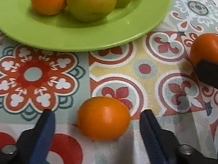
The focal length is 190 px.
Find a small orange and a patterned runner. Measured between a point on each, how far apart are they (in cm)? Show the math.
Small orange: pixel (103, 117), depth ≈ 11.3 cm
Patterned runner: pixel (34, 77), depth ≈ 15.7 cm
Offset across the image ≈ 6.1 cm
Depth offset = 15.7 − 11.3 = 4.4 cm
Total distance = √(offset across the image² + depth offset²) = √(6.1² + 4.4²) = 7.5 cm
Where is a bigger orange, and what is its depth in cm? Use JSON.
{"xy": [208, 49], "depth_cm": 14.0}
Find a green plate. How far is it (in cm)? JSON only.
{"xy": [6, 15], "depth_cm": 17.7}
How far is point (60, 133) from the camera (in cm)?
13.2
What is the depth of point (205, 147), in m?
0.125
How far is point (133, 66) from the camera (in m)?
0.167
